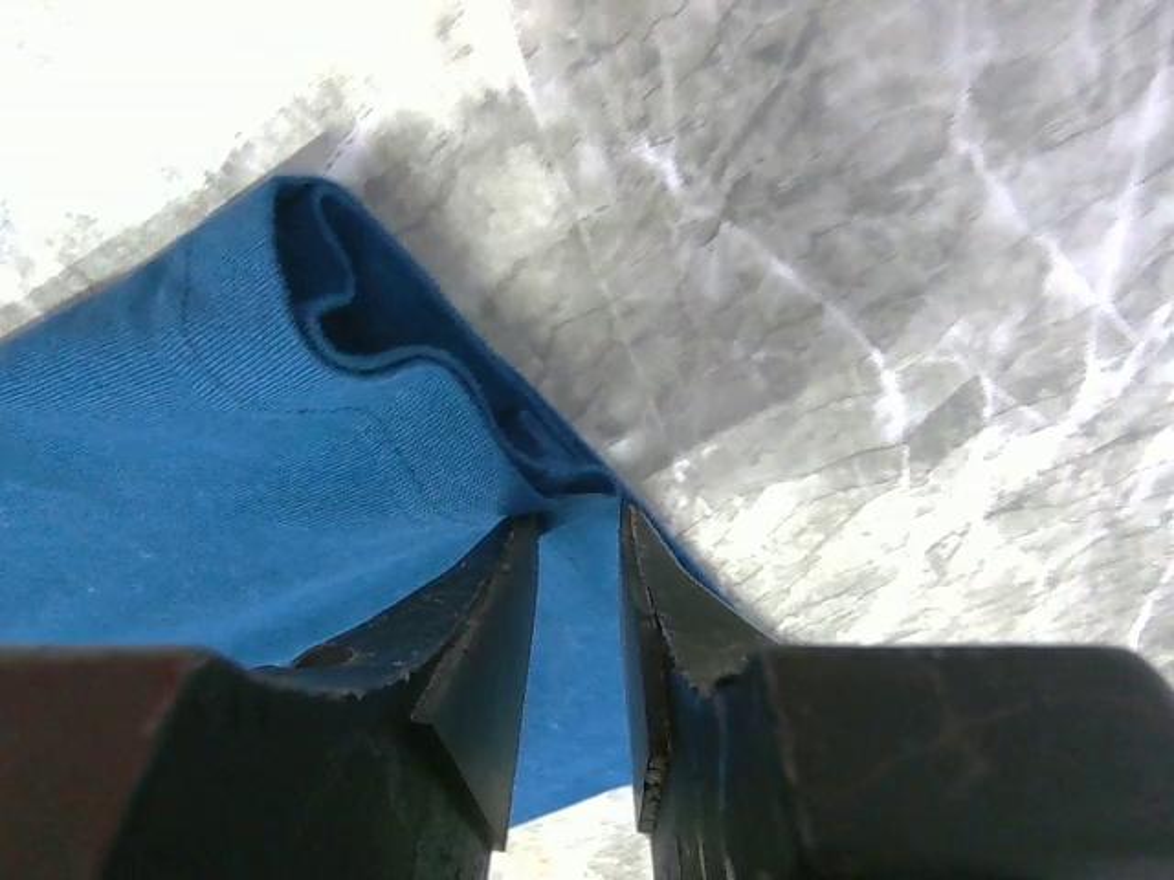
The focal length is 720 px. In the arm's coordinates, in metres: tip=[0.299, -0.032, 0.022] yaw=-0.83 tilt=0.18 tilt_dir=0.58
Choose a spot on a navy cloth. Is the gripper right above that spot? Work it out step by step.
Navy cloth: pixel (259, 439)
Spot straight below the gripper: (576, 507)
Error right in the image ≈ -0.059 m
Error up in the image ≈ 0.023 m
Image right, in the arm's axes = (cos(yaw), sin(yaw)) = (cos(-0.83), sin(-0.83)) = (0.675, -0.738)
Image up, in the arm's axes = (-sin(yaw), cos(yaw)) = (0.738, 0.675)
Move = error right × image right + error up × image up = -0.059 × (0.675, -0.738) + 0.023 × (0.738, 0.675) = (-0.023, 0.059) m
New position = tip + move = (0.299, -0.032) + (-0.023, 0.059) = (0.276, 0.027) m
Length of the move = √((-0.023)² + 0.059²) = 0.063 m
Lined up (within 0.02 m)? 0.063 ≥ 0.02, so no
